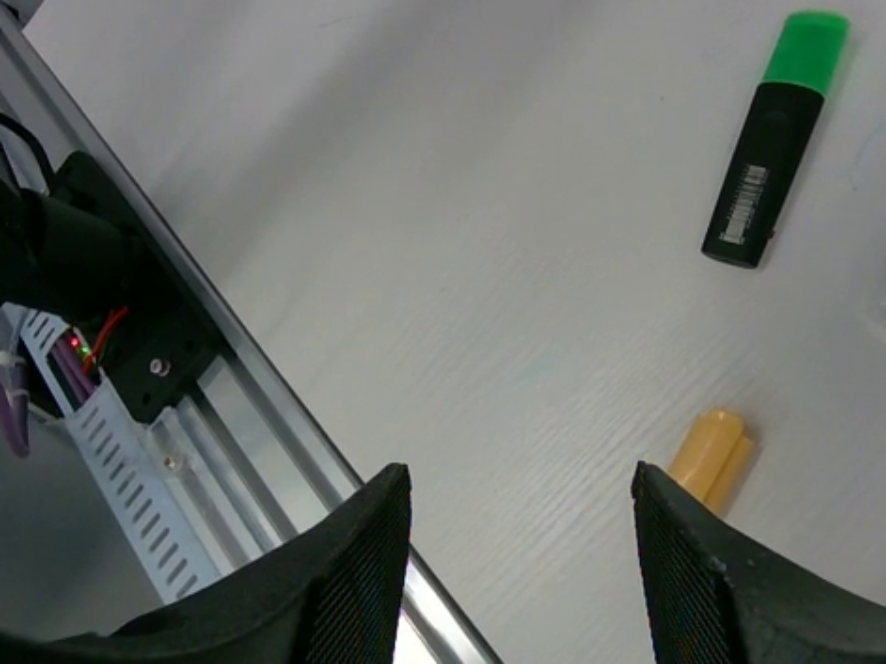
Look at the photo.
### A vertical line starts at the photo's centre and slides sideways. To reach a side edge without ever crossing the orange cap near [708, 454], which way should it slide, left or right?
left

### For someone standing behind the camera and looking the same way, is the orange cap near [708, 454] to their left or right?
right

